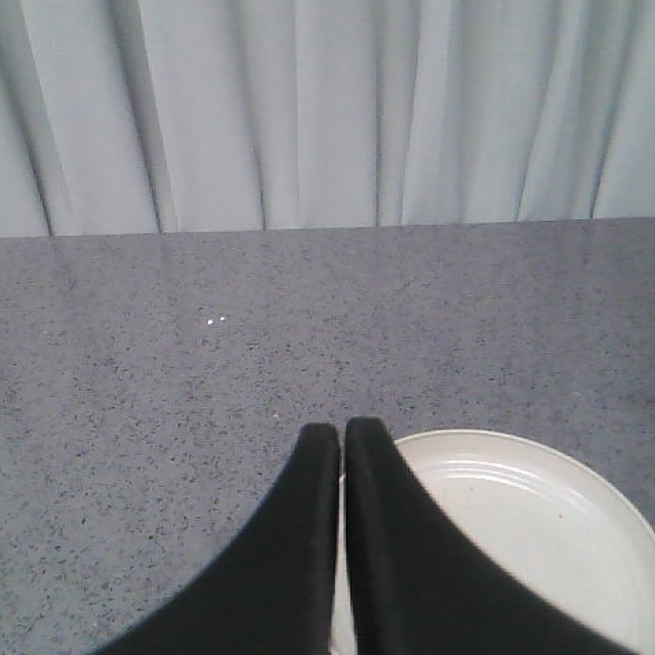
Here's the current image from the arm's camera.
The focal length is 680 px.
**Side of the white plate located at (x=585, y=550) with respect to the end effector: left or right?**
right

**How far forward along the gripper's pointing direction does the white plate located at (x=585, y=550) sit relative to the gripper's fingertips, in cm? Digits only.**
21.1

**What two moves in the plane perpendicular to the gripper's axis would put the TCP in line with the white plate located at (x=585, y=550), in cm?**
14.6 to the right, 21.5 down

